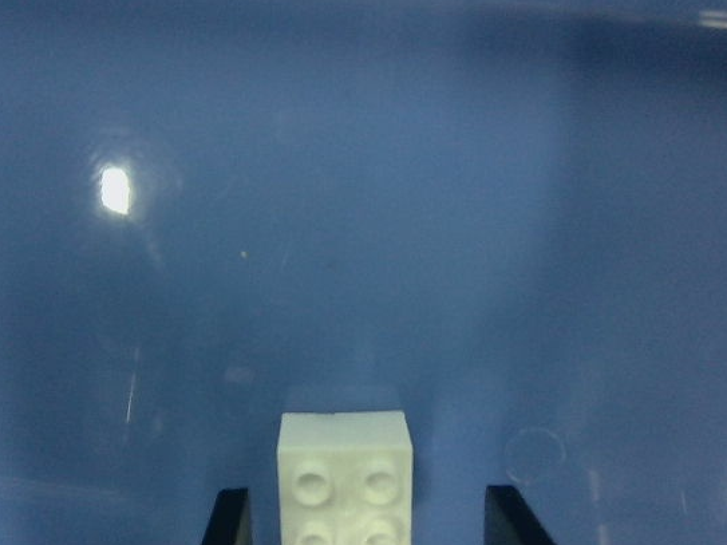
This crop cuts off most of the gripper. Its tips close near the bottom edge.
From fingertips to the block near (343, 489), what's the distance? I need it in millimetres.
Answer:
The block near (343, 489) is 10 millimetres away.
